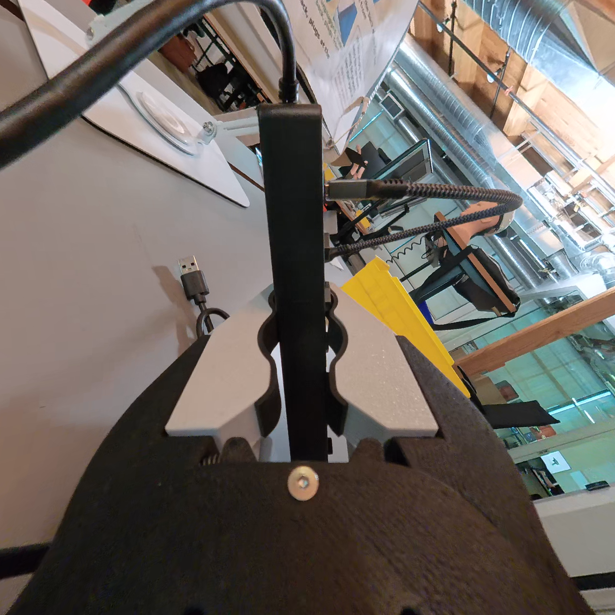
nearer the camera? pixel column 349, row 419 or the black hub at column 292, row 233

pixel column 349, row 419

In terms of depth, which comes first from the camera: pixel column 553, row 278 or pixel column 482, row 304?

pixel column 482, row 304

Does pixel column 410, row 334 appear deeper in the image than pixel column 607, row 48?

no

